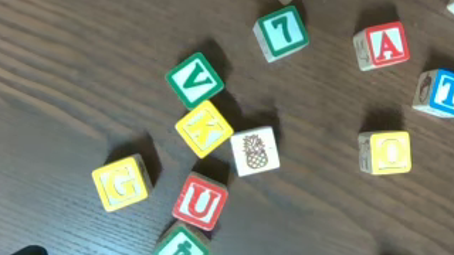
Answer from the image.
Verify: width of the block > 1 inch? (yes/no)
Yes.
what depth is the block at
Measure in inches. No need to be exact. Tell me briefly.
In this image, the depth of the block is roughly 13 inches.
